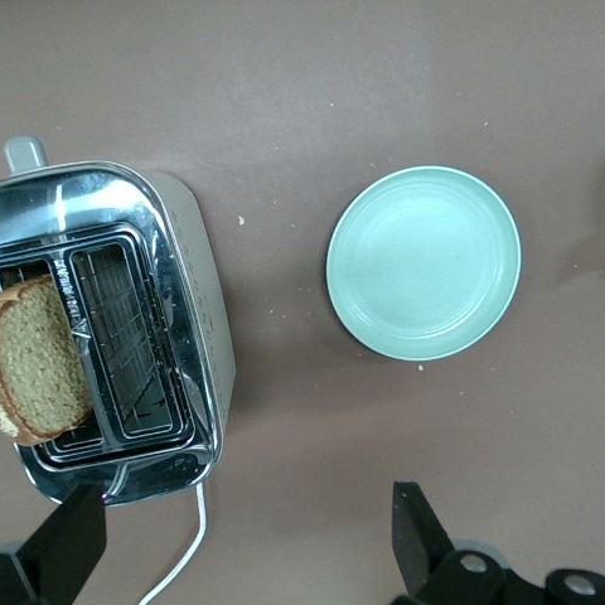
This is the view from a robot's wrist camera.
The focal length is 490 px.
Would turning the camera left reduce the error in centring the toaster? Yes.
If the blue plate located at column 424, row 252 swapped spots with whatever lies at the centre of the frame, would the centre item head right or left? Right.
